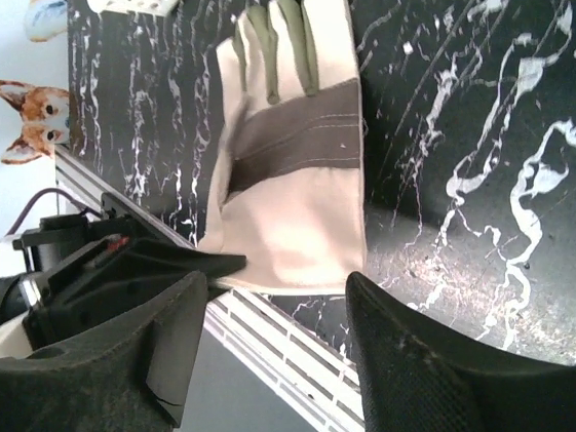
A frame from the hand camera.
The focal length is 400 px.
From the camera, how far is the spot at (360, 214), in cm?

27.4

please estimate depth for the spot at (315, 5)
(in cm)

31.1

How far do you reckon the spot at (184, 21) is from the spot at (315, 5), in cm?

19.3

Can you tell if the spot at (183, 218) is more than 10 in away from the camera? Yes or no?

yes

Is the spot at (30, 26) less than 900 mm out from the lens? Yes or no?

yes

